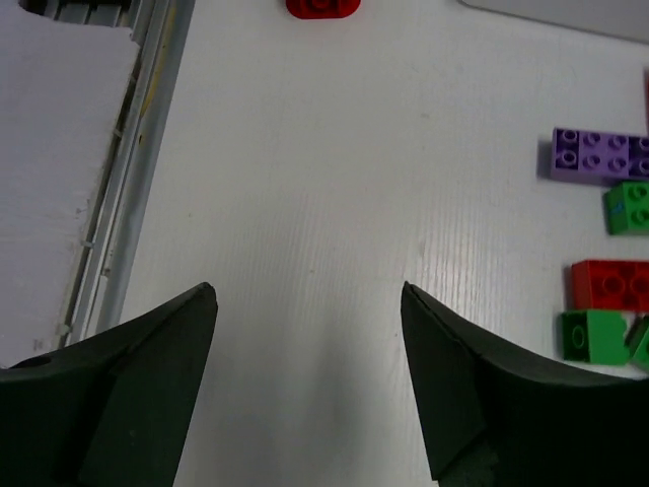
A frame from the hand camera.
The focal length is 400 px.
fingertip closer (the green brick at pixel (593, 332) or the purple brick at pixel (595, 157))	the green brick
